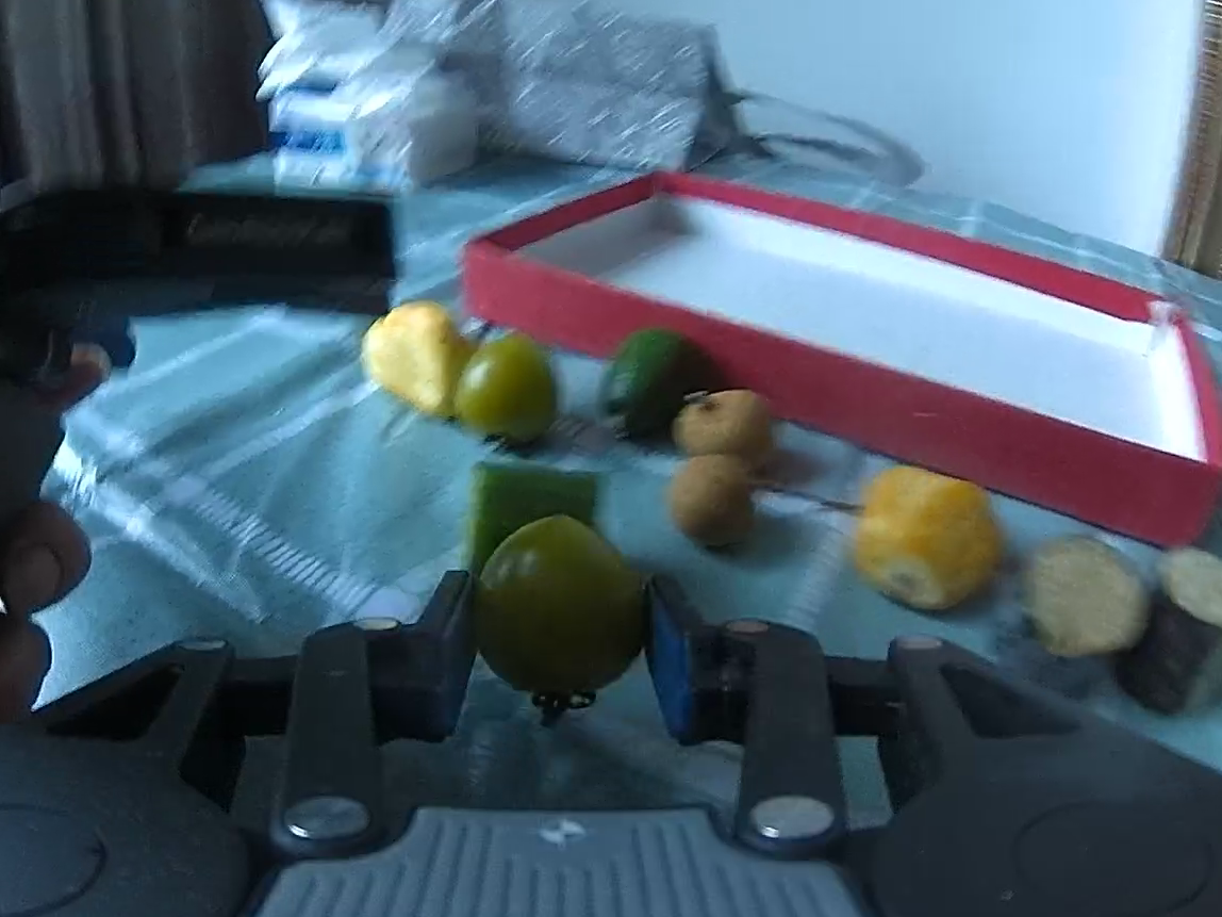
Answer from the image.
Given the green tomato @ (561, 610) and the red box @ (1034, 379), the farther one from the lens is the red box.
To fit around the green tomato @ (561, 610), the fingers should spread 2.9 cm.
